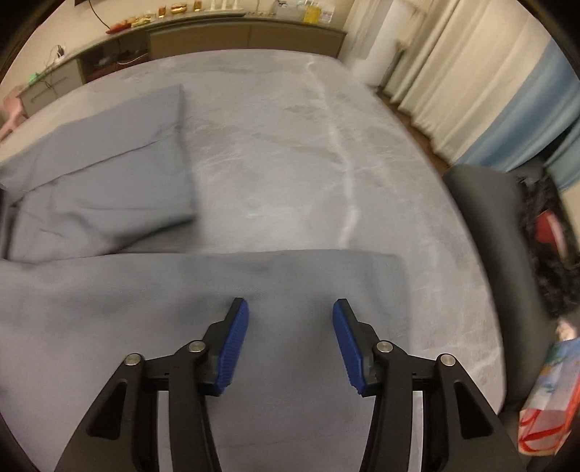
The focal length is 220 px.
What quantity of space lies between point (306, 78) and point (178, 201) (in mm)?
315

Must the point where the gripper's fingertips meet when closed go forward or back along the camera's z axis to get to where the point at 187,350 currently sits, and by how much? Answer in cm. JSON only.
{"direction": "back", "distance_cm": 5.8}

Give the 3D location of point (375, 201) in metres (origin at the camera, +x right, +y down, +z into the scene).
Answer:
(0.079, -0.041, 0.192)

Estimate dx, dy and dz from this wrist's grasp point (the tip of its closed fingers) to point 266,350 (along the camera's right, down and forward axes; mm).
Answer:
(-14, 25, -6)

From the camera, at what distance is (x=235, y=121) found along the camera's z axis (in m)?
0.217

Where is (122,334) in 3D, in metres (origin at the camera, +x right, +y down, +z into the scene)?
(-0.107, 0.057, 0.106)

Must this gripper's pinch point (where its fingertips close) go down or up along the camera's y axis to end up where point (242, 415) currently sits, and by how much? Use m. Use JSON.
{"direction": "down", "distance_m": 0.064}

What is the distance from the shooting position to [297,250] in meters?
0.152

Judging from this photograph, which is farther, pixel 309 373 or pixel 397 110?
pixel 397 110

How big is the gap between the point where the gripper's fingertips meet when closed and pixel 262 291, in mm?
21

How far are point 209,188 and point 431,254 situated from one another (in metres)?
0.204

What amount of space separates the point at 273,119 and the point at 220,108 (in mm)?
68

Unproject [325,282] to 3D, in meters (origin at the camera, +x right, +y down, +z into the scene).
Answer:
(0.024, 0.024, 0.146)

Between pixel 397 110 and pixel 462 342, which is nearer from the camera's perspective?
pixel 462 342

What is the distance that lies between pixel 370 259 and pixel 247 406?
0.132m

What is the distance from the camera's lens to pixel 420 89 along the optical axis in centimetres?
112.6

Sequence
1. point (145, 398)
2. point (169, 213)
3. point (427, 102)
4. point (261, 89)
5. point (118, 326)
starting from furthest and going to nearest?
point (427, 102)
point (261, 89)
point (169, 213)
point (118, 326)
point (145, 398)

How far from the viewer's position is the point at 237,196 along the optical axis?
0.560ft

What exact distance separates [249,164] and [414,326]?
19.5cm

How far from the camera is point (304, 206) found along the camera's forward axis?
176 mm

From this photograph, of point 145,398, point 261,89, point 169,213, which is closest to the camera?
point 145,398

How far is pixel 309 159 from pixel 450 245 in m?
0.169

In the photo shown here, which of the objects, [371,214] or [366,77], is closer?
[371,214]

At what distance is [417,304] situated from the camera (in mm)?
154

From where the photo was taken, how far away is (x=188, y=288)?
126 millimetres

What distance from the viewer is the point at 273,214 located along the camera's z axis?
0.551ft

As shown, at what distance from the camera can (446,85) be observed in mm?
916
